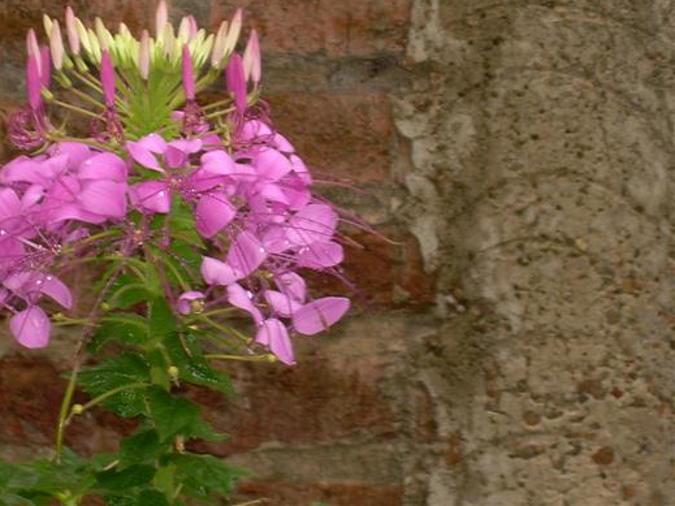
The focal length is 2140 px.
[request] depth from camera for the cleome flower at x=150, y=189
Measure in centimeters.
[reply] I'd estimate 88.5 cm.
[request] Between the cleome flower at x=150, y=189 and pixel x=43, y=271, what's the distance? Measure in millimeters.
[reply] The distance is about 73 mm.
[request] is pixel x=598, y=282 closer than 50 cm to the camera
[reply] No
